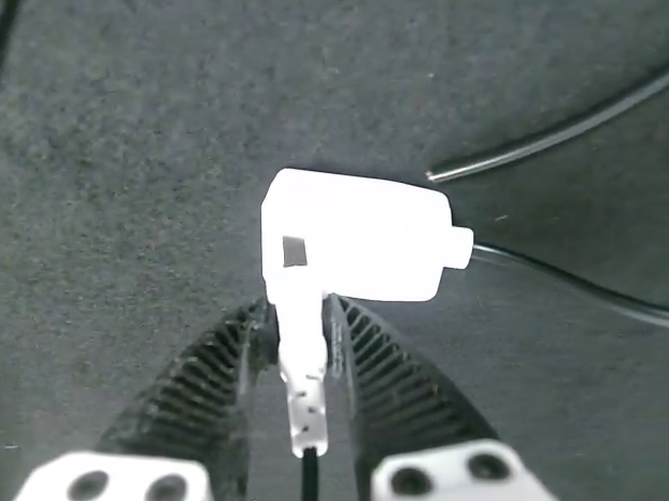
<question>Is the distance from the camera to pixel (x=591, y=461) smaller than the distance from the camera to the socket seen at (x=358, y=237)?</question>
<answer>No.</answer>
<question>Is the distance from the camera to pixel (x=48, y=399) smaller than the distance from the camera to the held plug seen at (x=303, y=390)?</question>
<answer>No.</answer>
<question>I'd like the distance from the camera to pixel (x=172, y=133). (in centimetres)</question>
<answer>It's roughly 12.2 cm from the lens.</answer>
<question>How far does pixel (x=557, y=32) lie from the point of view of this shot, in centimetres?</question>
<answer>Roughly 10.3 cm from the viewpoint.</answer>
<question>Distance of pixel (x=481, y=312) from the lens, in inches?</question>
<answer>It's 5.8 in away.</answer>
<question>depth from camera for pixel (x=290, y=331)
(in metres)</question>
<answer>Looks like 0.123 m.</answer>
